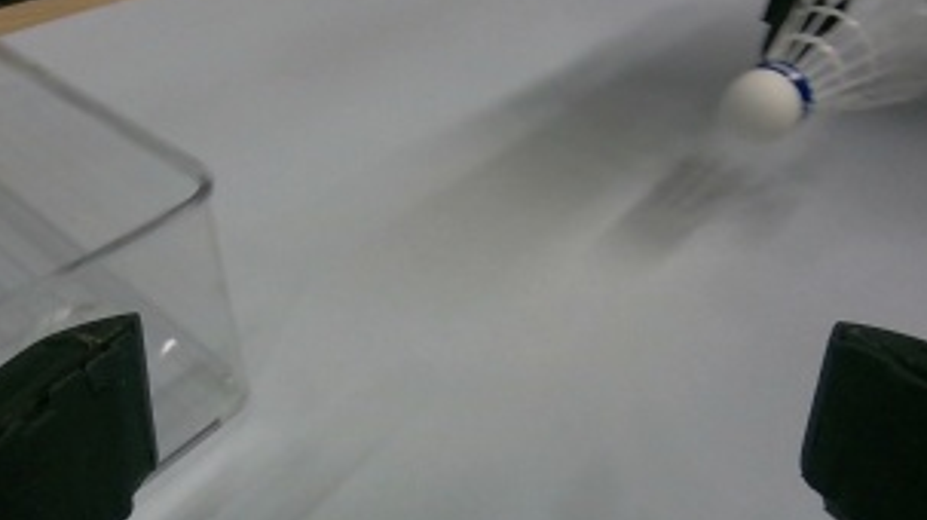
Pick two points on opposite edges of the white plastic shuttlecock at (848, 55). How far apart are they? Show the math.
Actual span ≈ 5.0 cm
Opposite edges: (791, 13), (904, 96)
Span in pixels = √((904 - 791)² + (96 - 13)²) = 140 px
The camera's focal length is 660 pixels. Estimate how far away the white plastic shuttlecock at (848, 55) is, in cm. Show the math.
Depth = focal length × actual span / span in pixels = 660 × 5.0 / 140 = 23.6 cm
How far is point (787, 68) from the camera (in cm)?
22.3
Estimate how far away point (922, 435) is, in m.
0.070
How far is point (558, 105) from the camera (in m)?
0.338
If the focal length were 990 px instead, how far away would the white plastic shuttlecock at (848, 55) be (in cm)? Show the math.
Depth = focal length × actual span / span in pixels = 990 × 5.0 / 140 = 35.4 cm
